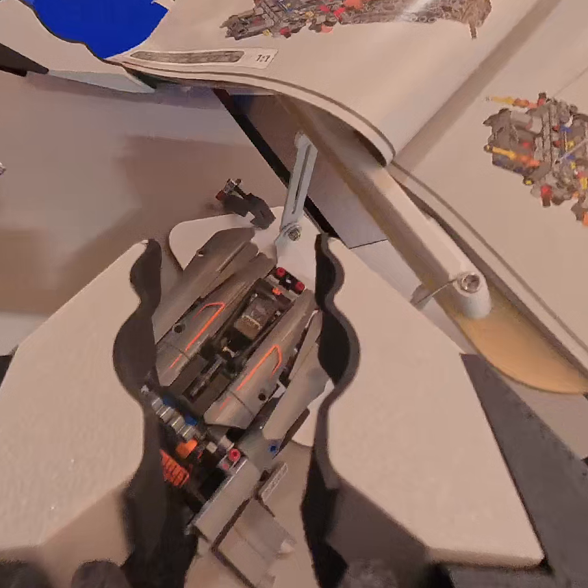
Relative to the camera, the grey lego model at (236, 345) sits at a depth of 315 mm.
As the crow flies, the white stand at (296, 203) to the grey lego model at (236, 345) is 193 mm.
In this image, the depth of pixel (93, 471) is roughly 69 mm.
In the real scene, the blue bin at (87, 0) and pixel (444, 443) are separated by 549 mm, point to point.
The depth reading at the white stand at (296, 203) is 469 mm.
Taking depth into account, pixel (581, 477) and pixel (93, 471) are 67 mm apart.
